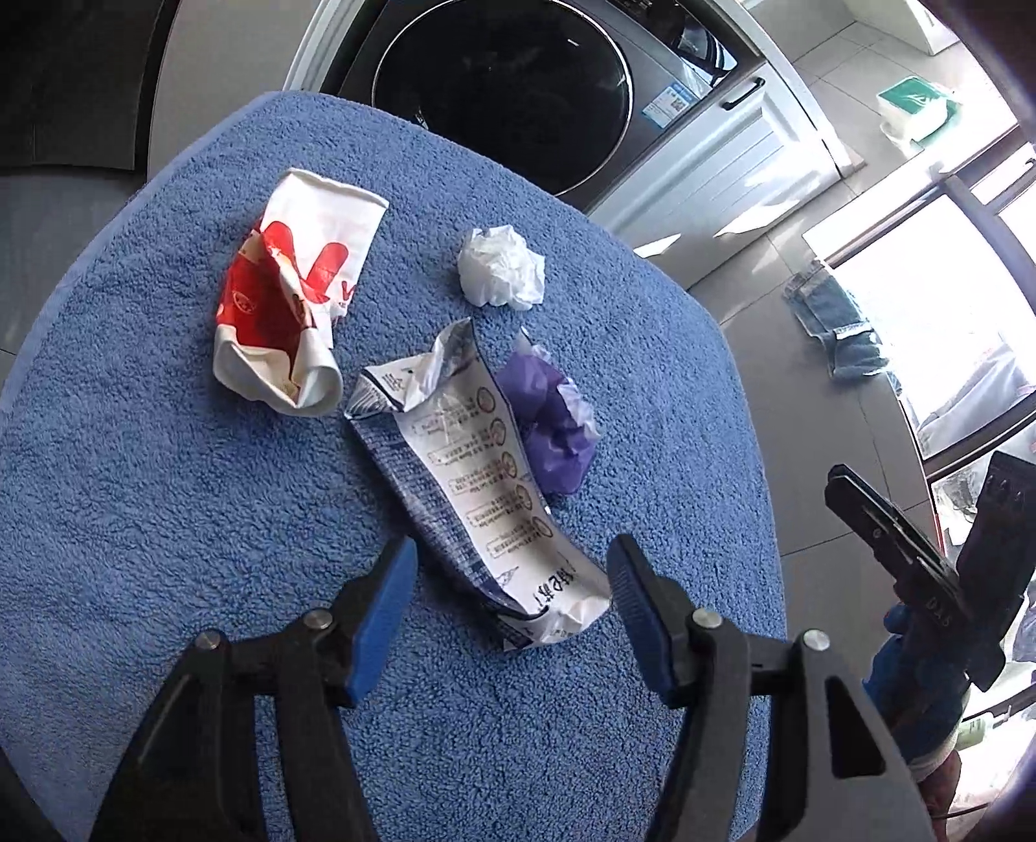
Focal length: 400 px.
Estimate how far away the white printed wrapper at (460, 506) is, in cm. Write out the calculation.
Physical size ≈ 4.8 cm
Edges: (418, 529), (529, 469)
Apparent size = √((529 − 418)² + (529 − 469)²) = 126 px
Distance from the camera = focal length × physical size / apparent size = 400 × 4.8 / 126 = 15.2 cm
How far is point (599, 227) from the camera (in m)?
0.373
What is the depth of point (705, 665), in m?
0.062
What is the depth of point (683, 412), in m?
0.312
